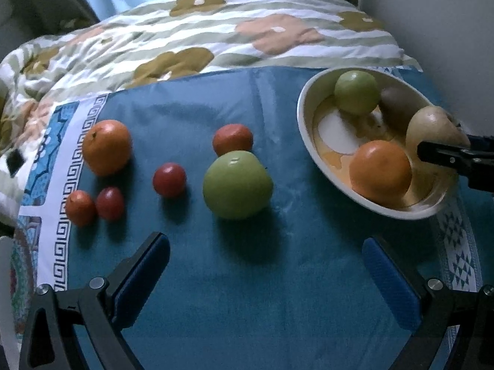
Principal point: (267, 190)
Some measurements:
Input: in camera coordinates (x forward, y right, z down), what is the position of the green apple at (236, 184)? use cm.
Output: [16.3, -2.2, 1.0]
